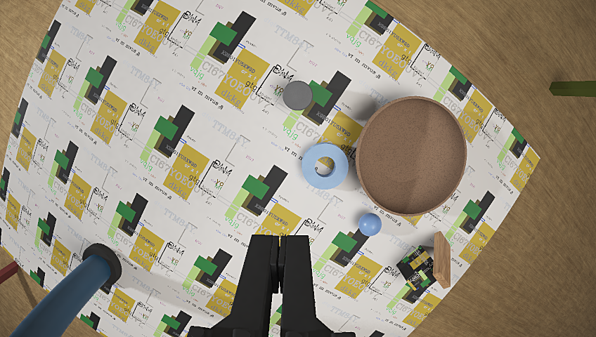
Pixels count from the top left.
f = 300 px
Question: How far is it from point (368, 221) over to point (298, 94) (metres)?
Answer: 0.220 m.

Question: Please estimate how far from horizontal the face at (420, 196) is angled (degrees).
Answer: 43°.

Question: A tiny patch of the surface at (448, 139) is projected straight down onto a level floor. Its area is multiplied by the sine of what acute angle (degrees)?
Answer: 44°.

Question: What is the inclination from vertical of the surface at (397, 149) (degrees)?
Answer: 90°.

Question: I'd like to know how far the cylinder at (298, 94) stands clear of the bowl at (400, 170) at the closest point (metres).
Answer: 0.081 m.

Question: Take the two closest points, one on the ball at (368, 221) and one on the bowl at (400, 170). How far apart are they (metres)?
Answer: 0.025 m.

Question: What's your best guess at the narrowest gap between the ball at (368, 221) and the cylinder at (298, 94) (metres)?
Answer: 0.192 m.

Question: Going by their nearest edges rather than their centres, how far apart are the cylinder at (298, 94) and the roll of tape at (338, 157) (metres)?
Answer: 0.057 m.

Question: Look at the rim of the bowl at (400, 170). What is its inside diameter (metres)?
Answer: 0.172 m.

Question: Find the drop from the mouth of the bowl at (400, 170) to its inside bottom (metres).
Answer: 0.047 m.

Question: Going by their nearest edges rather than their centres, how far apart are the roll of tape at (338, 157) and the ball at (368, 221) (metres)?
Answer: 0.067 m.

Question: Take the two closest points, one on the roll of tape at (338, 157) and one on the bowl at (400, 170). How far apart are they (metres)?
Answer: 0.017 m.

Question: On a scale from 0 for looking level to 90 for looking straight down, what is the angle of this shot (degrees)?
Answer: 79°.

